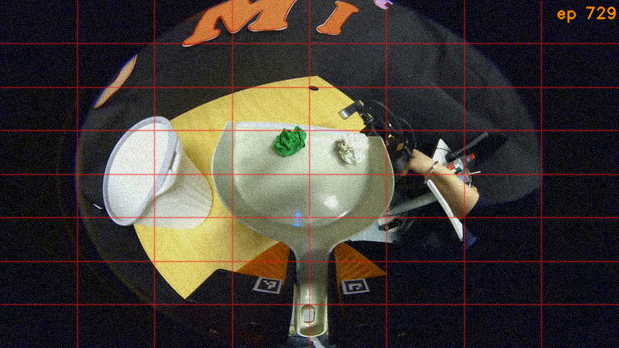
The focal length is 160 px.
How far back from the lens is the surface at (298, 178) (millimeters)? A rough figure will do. Maybe 157 millimeters.
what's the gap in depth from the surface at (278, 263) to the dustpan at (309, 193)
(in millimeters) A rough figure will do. It's 62 millimeters deeper.
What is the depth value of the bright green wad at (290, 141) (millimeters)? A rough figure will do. Approximately 154 millimeters.
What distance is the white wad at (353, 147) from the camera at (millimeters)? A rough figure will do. About 161 millimeters.
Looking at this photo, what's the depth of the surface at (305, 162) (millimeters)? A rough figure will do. That's 163 millimeters.
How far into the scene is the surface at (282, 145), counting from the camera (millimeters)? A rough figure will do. It's 156 millimeters away.
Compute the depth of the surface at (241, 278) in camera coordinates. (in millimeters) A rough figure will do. It's about 62 millimeters away.
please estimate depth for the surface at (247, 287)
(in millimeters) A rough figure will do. It's 55 millimeters away.
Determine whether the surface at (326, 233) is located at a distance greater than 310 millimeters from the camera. no
